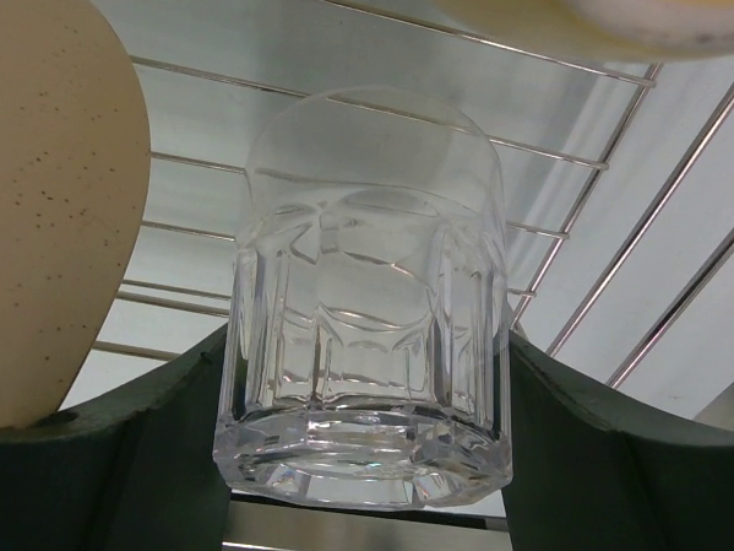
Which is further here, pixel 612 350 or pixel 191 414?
pixel 612 350

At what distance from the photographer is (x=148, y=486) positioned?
0.237ft

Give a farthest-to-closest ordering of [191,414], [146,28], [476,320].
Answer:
[146,28] → [476,320] → [191,414]

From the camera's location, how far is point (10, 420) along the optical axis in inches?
3.07

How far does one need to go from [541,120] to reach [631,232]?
7.2 centimetres

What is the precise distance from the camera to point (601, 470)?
6.4cm

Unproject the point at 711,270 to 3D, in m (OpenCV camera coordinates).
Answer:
(0.091, -0.001, 0.124)

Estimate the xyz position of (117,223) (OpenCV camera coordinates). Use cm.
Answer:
(-5.0, -1.0, 9.6)

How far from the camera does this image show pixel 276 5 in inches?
6.13

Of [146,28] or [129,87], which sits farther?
[146,28]

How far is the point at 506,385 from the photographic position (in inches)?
4.23

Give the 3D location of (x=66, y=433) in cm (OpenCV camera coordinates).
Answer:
(-3.9, 2.0, 6.2)

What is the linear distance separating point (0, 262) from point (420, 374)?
77 millimetres

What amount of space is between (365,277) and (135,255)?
164 millimetres

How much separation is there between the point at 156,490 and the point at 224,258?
0.156 meters

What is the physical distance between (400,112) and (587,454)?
138mm

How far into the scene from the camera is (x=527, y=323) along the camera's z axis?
247 mm

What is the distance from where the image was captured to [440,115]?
6.93 inches

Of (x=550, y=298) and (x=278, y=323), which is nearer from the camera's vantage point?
(x=278, y=323)

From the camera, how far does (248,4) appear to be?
0.155 m

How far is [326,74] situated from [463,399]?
12.5cm

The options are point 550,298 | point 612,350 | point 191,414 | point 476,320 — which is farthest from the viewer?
point 612,350

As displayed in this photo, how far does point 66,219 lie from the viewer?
0.289ft
